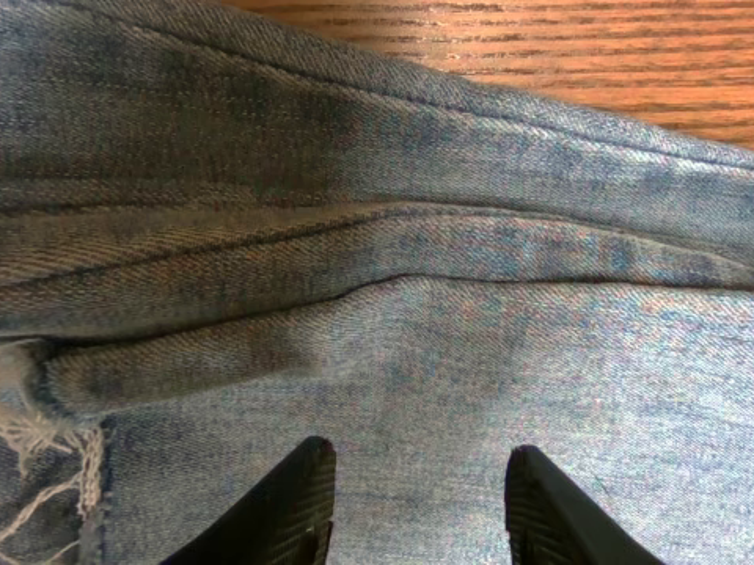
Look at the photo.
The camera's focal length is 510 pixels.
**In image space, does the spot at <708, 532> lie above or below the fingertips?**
below

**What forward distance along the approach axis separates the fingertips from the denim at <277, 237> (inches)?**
1.3 in

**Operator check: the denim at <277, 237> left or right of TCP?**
left

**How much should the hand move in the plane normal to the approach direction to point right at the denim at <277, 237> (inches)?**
left: 1.2 in, up: 1.3 in

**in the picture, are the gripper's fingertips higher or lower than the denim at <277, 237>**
lower

